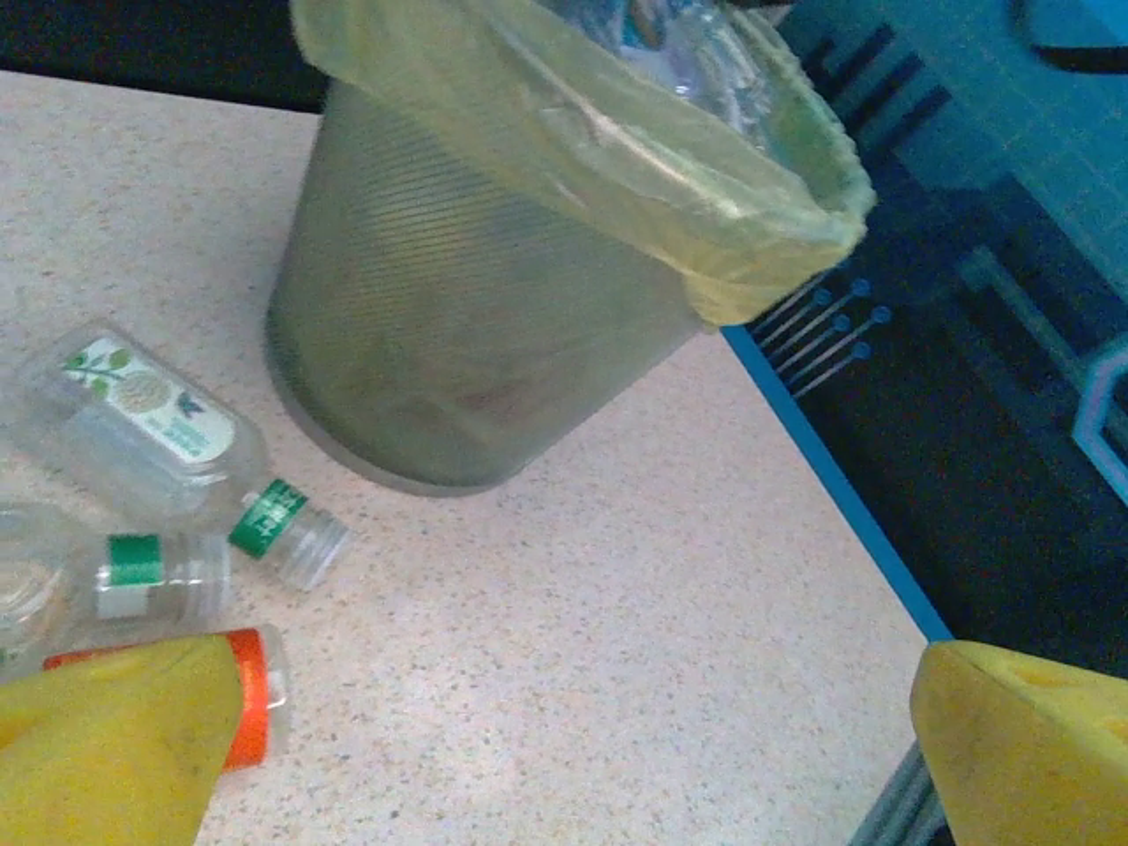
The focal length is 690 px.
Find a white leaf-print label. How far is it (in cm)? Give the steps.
Pixel: (138, 388)
Edges: (84, 348), (222, 451)
Apparent span = sqrt((222 - 84)**2 + (451 - 348)**2) = 172 px
Real span ~ 7.7 cm
Distance from the camera = focal length * real span / apparent span = 690 * 7.7 / 172 = 30.9 cm
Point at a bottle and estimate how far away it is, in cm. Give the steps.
Pixel: (96, 406)
Edges: (29, 361), (331, 562)
Apparent span = sqrt((331 - 29)**2 + (562 - 361)**2) = 363 px
Real span ~ 16.0 cm
Distance from the camera = focal length * real span / apparent span = 690 * 16.0 / 363 = 30.4 cm
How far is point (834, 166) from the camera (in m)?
0.36
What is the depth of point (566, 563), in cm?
47.8
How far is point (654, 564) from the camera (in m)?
0.52
